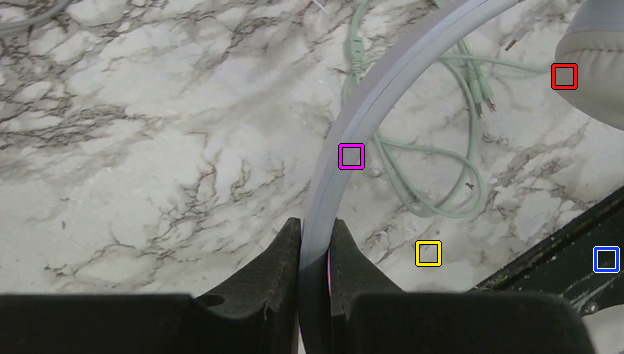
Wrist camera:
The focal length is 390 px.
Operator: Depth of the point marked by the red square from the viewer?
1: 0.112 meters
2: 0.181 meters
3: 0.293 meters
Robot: 1
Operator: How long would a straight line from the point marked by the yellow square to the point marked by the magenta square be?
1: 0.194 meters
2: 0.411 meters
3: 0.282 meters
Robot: 3
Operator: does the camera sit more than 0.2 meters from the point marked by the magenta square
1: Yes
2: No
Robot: 2
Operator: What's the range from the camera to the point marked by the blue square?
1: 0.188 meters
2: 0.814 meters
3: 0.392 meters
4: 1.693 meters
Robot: 3
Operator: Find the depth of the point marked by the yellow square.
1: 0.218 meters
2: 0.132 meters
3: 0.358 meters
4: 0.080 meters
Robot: 3
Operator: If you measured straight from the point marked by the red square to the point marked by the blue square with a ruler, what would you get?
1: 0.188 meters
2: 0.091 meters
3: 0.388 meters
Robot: 3
